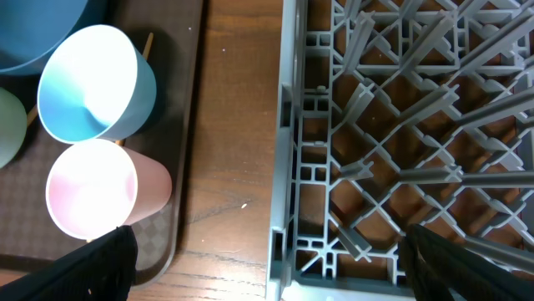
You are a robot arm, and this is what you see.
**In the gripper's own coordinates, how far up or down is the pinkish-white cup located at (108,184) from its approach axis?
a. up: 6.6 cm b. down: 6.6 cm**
b

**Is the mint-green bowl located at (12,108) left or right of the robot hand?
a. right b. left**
b

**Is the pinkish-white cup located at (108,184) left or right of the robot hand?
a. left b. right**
a

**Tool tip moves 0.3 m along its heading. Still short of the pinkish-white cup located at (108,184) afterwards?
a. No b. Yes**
a

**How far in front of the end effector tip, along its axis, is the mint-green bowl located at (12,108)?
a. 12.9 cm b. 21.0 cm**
b

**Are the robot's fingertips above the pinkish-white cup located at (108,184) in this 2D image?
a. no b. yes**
a

